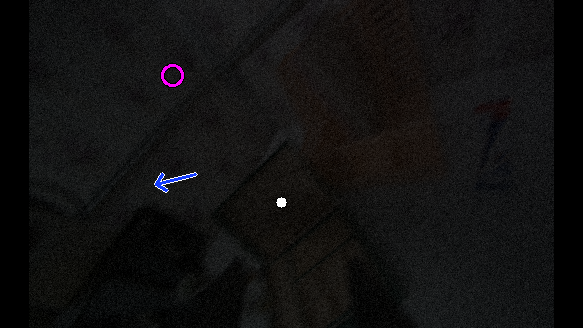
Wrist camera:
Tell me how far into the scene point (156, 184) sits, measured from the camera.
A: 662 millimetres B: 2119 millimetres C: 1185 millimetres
A: 662 millimetres
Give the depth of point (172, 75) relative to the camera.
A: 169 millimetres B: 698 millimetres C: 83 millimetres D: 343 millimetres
B: 698 millimetres
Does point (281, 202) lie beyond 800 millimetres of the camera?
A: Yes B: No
B: No
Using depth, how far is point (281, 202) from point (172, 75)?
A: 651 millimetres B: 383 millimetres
A: 651 millimetres
